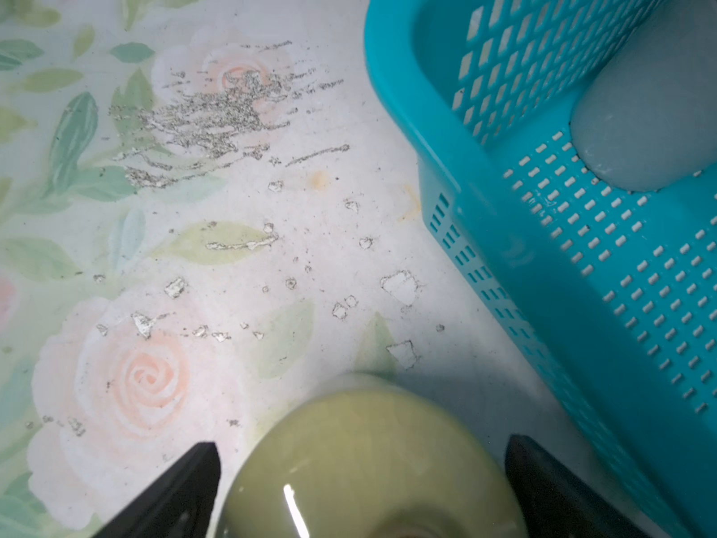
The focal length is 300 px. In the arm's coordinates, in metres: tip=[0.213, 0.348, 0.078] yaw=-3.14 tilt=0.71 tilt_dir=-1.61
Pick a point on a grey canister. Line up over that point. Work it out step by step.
Grey canister: pixel (680, 103)
Spot straight below the gripper: (348, 413)
Error right in the image ≈ 0.148 m
Error up in the image ≈ 0.131 m
Image right, in the arm's axes = (cos(yaw), sin(yaw)) = (cos(-3.14), sin(-3.14)) = (-1.000, -0.002)
Image up, in the arm's axes = (-sin(yaw), cos(yaw)) = (0.002, -1.000)
Move = error right × image right + error up × image up = 0.148 × (-1.000, -0.002) + 0.131 × (0.002, -1.000) = (-0.148, -0.131) m
Target = tip + move = (0.213, 0.348) + (-0.148, -0.131) = (0.065, 0.217) m
Distance to move = √((-0.148)² + (-0.131)²) = 0.198 m
Lined up before the move (within 0.02 m)? 0.198 ≥ 0.02, so no
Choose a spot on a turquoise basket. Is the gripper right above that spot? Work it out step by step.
Turquoise basket: pixel (626, 286)
Spot straight below the gripper: (348, 413)
Error right in the image ≈ 0.160 m
Error up in the image ≈ 0.065 m
Image right, in the arm's axes = (cos(yaw), sin(yaw)) = (cos(-3.14), sin(-3.14)) = (-1.000, -0.002)
Image up, in the arm's axes = (-sin(yaw), cos(yaw)) = (0.002, -1.000)
Move = error right × image right + error up × image up = 0.160 × (-1.000, -0.002) + 0.065 × (0.002, -1.000) = (-0.160, -0.065) m
Target = tip + move = (0.213, 0.348) + (-0.160, -0.065) = (0.053, 0.283) m
Distance to move = √((-0.160)² + (-0.065)²) = 0.173 m
Lined up (within 0.02 m)? 0.173 ≥ 0.02, so no
